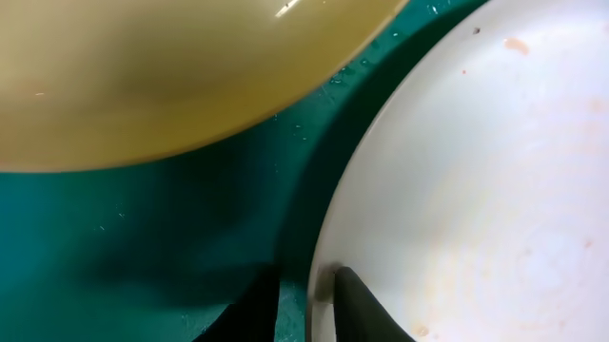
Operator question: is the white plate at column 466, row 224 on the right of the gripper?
yes
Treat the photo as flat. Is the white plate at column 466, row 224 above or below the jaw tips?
The white plate at column 466, row 224 appears above the jaw tips in the photo.
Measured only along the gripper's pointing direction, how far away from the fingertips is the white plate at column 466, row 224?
16 millimetres along the approach axis.
